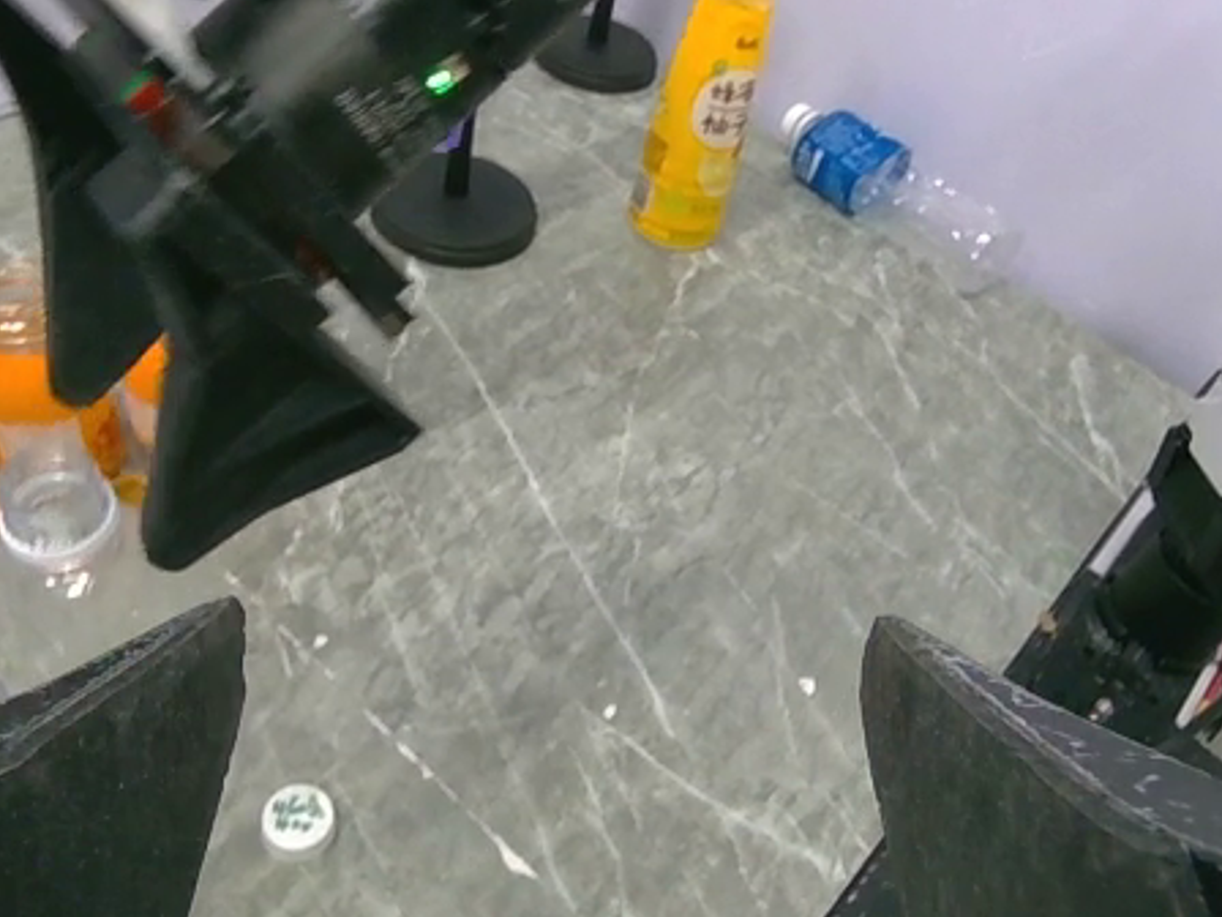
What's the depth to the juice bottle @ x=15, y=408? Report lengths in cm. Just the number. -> 48.1
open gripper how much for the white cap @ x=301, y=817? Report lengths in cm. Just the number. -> 2.9
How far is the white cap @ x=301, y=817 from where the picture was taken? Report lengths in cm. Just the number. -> 44.5
